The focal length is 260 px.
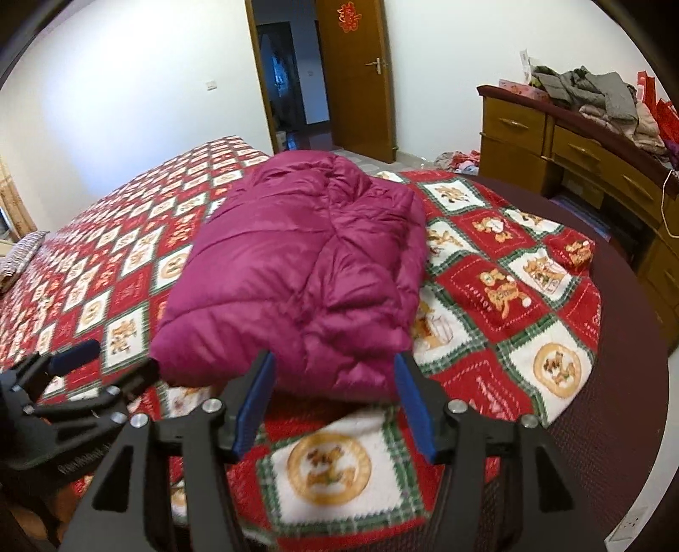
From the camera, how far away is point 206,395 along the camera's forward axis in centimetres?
18.3

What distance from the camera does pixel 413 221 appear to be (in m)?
0.231

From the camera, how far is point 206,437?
59 millimetres

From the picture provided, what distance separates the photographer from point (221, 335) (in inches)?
5.18

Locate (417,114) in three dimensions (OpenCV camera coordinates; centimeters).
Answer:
(60.5, -128.9, 152.4)

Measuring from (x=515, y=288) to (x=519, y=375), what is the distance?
0.268ft

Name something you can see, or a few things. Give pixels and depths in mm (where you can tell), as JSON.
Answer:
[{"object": "wooden door", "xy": [357, 77], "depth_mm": 1700}, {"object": "wooden dresser", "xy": [573, 157]}, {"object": "dark maroon cover", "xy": [628, 340]}]

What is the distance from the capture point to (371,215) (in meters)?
0.209

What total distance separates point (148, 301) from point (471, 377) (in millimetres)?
351

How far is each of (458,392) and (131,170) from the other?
245.9cm

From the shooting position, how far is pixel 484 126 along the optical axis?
729mm

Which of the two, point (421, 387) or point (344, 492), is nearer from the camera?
point (421, 387)

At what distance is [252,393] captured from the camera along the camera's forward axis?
0.083m

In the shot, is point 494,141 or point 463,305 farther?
point 494,141

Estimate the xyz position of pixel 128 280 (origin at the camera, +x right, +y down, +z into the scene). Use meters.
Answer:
(-0.319, -0.018, 0.316)

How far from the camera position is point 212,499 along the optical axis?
0.040 m

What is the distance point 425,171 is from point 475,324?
32.2 centimetres

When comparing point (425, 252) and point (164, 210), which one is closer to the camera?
point (425, 252)
